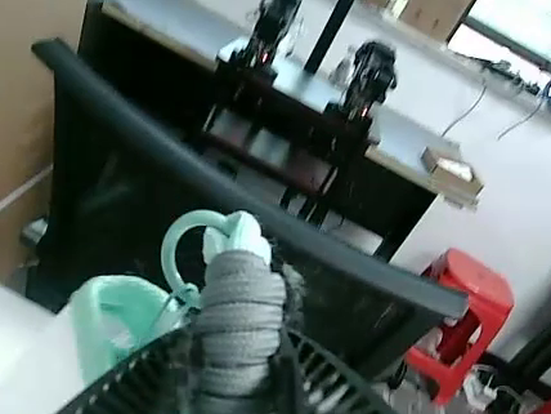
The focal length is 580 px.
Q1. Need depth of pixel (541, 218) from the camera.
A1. Approximately 219.6 centimeters.

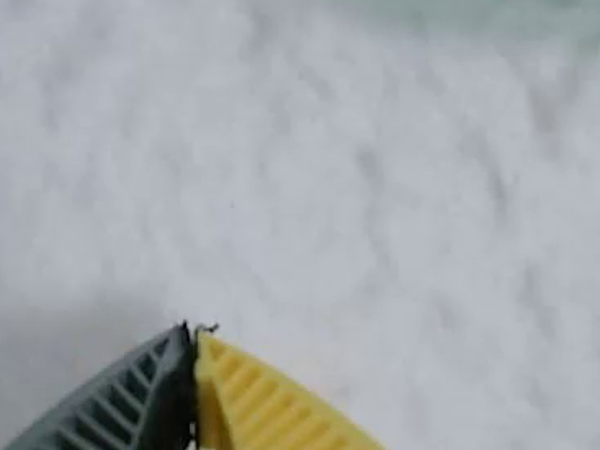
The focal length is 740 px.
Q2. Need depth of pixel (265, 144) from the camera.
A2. Approximately 15.4 centimeters.

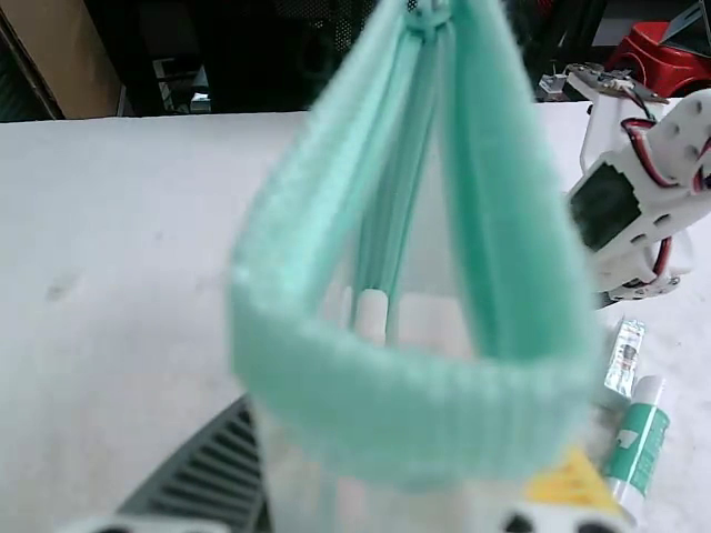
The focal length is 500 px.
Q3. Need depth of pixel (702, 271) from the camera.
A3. Approximately 35.8 centimeters.

